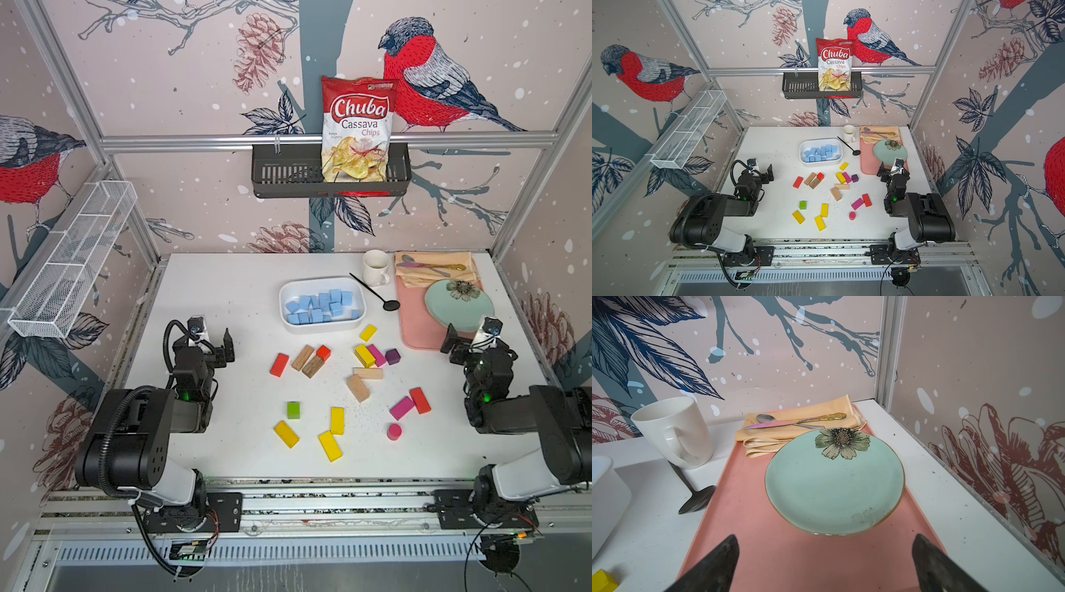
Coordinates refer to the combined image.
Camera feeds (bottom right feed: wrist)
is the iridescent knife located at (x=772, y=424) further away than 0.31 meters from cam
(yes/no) Yes.
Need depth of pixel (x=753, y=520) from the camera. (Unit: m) Looks like 0.224 meters.
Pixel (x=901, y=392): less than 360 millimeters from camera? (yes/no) No.
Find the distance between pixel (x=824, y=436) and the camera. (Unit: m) Maybe 0.333 meters.
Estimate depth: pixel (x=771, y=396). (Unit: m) It's 0.466 meters away.
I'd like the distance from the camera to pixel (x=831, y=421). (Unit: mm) It's about 398 millimeters away.
